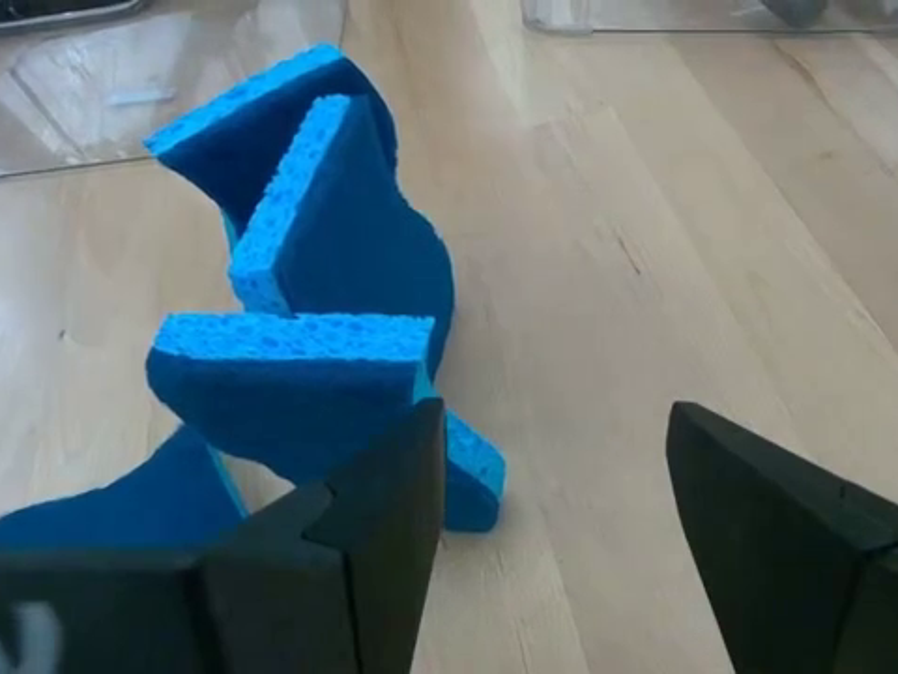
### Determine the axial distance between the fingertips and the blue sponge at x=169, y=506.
9.0 cm

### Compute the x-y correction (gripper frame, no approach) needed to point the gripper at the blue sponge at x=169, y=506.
left by 13.3 cm / down by 8.2 cm

